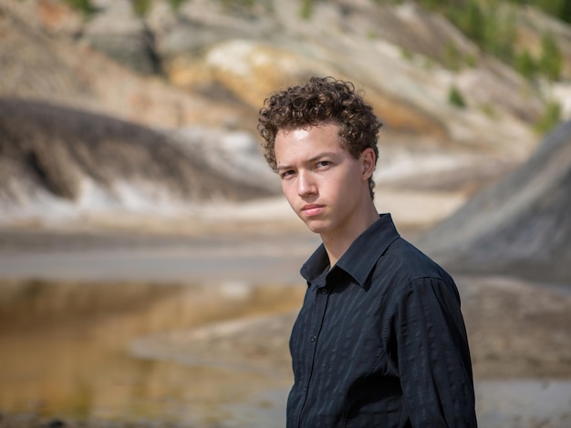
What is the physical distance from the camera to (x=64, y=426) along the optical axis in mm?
6441

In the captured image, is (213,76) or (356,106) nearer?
(356,106)

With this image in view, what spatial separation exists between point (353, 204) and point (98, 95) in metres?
49.1

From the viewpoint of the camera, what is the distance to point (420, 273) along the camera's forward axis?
184cm

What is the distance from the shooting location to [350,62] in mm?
57281

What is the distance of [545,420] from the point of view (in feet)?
21.7

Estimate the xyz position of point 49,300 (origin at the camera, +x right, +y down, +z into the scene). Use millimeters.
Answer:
(-3379, 1235, 14102)

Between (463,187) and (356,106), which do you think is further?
(463,187)

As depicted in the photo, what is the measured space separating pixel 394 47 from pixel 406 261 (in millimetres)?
63763

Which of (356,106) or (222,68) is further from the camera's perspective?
(222,68)

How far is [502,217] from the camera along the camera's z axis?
1478cm

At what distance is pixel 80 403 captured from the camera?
7602 mm

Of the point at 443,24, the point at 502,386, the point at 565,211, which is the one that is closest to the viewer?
the point at 502,386

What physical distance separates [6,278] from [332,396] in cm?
1585

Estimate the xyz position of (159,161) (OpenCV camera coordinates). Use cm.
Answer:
(-458, -190, 3569)

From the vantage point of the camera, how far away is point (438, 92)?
194ft

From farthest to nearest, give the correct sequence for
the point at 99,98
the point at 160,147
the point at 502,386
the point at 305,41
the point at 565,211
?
the point at 305,41 > the point at 99,98 > the point at 160,147 > the point at 565,211 > the point at 502,386

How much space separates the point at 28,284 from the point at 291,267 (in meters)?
4.87

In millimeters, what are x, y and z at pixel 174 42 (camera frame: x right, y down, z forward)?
(-6315, -9797, 56062)

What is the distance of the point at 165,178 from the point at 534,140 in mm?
29267

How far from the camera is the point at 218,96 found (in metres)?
52.6

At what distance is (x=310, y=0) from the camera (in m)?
65.9

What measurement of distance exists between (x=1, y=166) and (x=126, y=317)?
64.8 feet
